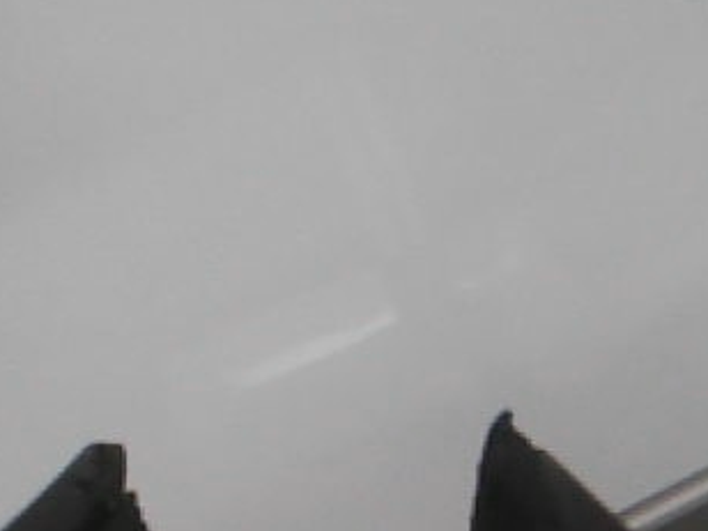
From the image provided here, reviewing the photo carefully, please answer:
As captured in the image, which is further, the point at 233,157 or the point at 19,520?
the point at 233,157

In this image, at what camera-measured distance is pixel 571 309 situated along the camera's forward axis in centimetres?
41.8

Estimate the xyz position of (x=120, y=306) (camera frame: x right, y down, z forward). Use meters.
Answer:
(-0.073, 0.013, 0.349)

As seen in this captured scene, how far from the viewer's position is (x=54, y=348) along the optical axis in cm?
34.7

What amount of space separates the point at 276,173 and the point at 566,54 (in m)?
0.104

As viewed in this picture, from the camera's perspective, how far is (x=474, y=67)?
1.183 feet

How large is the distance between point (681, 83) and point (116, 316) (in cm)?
20.7

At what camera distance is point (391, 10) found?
34.1cm

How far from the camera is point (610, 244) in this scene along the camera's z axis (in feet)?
1.349

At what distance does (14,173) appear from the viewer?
318mm

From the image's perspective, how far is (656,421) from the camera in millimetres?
461

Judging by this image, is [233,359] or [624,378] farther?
[624,378]

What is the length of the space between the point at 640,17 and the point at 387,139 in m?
0.094

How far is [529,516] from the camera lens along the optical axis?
0.108m

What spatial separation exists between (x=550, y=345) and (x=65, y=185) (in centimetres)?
19.2

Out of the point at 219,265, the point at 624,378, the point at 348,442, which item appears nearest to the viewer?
the point at 219,265

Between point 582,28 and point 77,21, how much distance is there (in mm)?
163

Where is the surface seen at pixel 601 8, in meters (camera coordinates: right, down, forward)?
(0.080, -0.083, 0.368)

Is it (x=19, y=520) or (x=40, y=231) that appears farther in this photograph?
(x=40, y=231)

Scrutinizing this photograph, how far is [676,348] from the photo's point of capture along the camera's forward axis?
447 mm

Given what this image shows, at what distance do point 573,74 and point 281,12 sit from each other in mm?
105

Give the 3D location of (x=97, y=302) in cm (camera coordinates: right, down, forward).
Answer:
(-7.9, 1.1, 34.5)

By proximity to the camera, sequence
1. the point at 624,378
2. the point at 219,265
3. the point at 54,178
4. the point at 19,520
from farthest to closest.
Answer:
1. the point at 624,378
2. the point at 219,265
3. the point at 54,178
4. the point at 19,520
